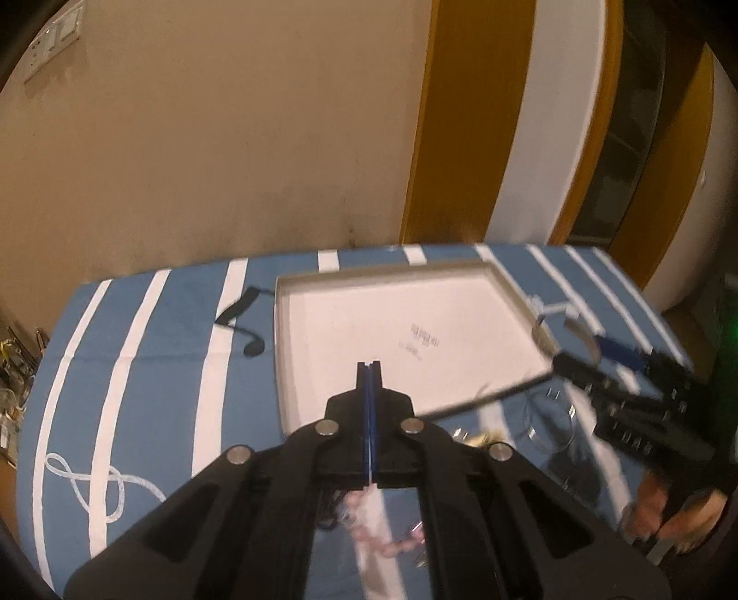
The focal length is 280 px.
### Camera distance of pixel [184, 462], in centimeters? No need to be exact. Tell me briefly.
Approximately 18 cm.

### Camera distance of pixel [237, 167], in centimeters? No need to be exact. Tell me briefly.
Approximately 33 cm.

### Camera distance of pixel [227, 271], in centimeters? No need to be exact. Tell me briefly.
Approximately 37 cm.

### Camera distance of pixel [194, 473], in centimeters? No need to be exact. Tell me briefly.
Approximately 18 cm.

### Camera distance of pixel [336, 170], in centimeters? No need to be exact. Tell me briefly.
Approximately 37 cm.

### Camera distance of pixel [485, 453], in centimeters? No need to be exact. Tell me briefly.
Approximately 6 cm.

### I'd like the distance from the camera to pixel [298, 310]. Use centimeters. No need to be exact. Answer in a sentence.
Pixel [298, 310] sits about 32 cm away.

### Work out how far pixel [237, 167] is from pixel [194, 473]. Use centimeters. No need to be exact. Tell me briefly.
~37 cm

